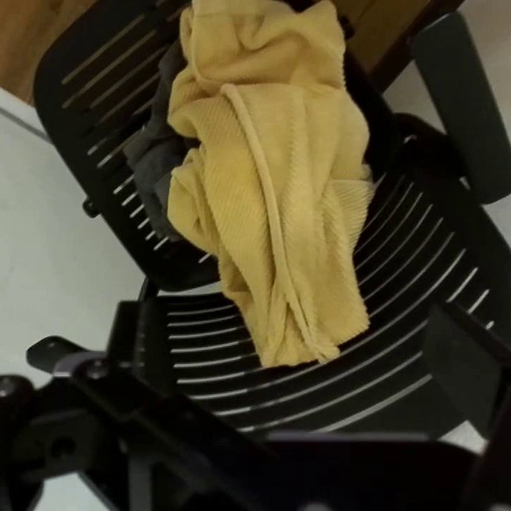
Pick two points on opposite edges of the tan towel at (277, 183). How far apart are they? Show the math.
True size: about 27.6 cm
Endpoints: (170, 183), (370, 183)
Size in the image = 370 - 170 = 200 px
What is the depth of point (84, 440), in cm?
11.5
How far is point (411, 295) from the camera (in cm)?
65.2
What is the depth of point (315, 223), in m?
0.627
